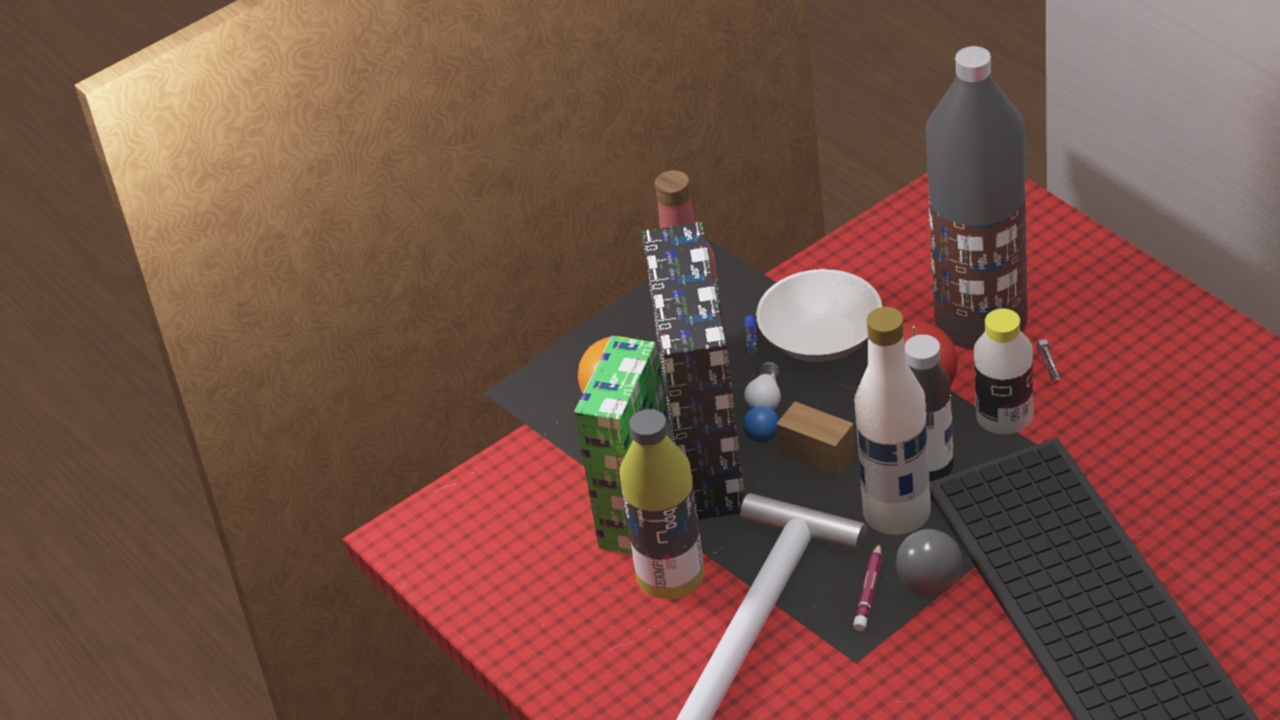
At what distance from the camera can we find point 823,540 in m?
2.340

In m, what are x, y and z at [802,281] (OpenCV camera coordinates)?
(0.156, -0.075, 2.567)

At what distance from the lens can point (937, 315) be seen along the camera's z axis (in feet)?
8.272

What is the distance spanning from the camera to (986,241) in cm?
241.9

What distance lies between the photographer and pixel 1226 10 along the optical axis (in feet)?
8.170

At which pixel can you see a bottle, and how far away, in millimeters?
(976, 202), 2387 millimeters

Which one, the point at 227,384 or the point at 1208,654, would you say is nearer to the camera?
the point at 1208,654

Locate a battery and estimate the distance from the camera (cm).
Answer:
[751,334], 254.5 cm

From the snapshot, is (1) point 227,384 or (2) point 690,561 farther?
(1) point 227,384

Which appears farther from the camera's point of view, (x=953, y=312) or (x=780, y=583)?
(x=953, y=312)

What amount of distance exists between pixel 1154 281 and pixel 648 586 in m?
0.601

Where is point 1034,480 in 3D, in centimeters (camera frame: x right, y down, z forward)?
(34.8, 10.6, 235.9)

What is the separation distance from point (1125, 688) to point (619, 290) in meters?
0.918

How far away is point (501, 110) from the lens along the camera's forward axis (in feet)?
8.756

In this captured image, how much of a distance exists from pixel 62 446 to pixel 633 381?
1.714 m

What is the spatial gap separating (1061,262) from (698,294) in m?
0.461

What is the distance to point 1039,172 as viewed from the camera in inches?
156.93

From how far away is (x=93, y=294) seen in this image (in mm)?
4020

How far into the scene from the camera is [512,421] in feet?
9.576
